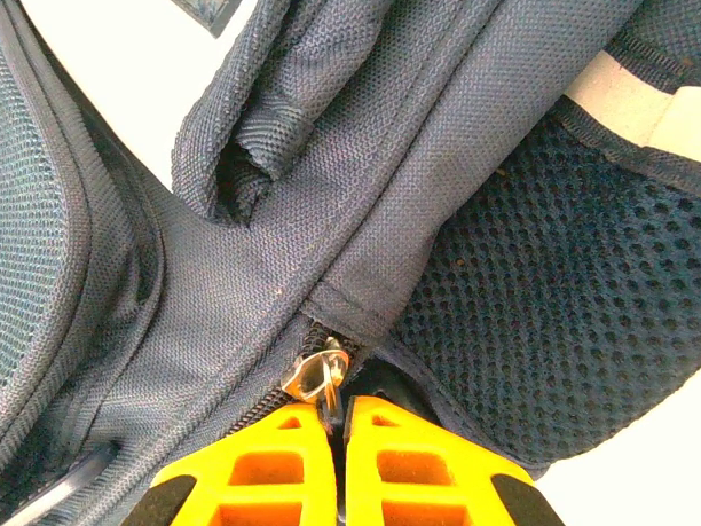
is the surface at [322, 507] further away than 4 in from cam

Nope.

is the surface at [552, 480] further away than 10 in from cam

Nope.

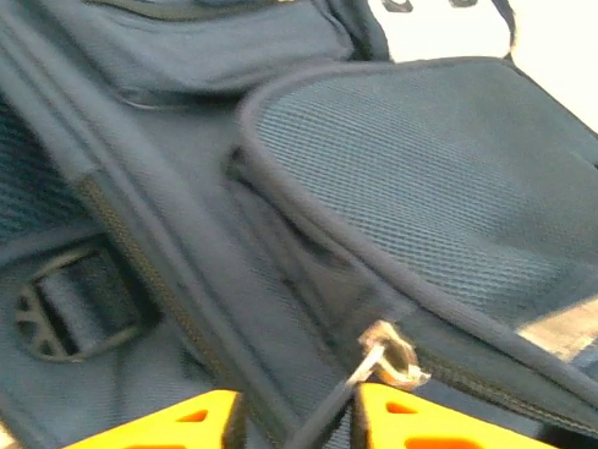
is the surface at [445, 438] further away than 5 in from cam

Nope.

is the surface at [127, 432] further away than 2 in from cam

Yep.

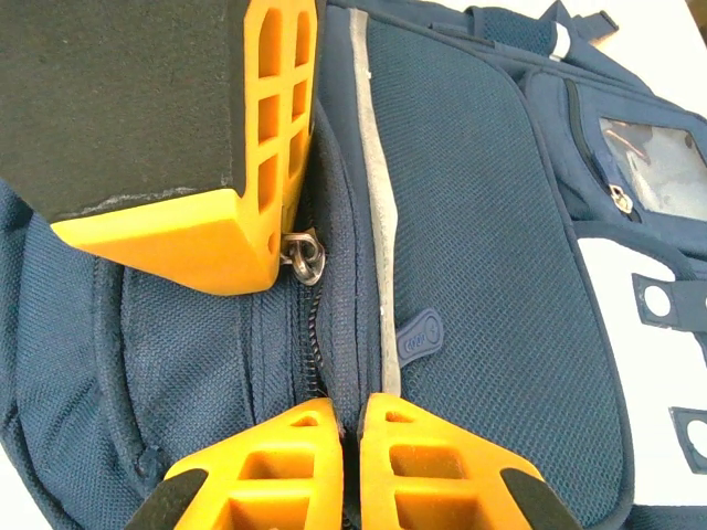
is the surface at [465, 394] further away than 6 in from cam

Nope.

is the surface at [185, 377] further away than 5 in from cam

Nope.

